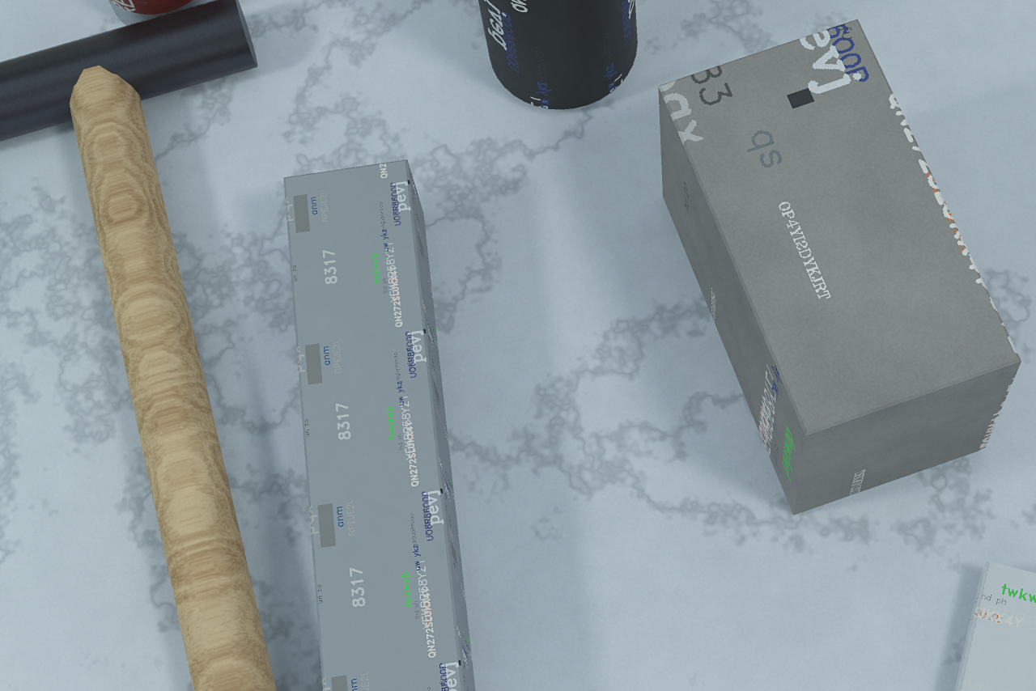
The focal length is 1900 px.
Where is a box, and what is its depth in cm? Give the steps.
Location: (831, 267)
Endpoints: (750, 55), (920, 470)
Size in the image = sqrt((920 - 750)^2 + (470 - 55)^2) = 448 px
True size: about 14.2 cm
Depth = focal length * true size / size in the image = 1900 * 14.2 / 448 = 60.2 cm
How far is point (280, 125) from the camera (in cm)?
68.0
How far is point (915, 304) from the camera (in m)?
0.549
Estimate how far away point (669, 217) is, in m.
0.652
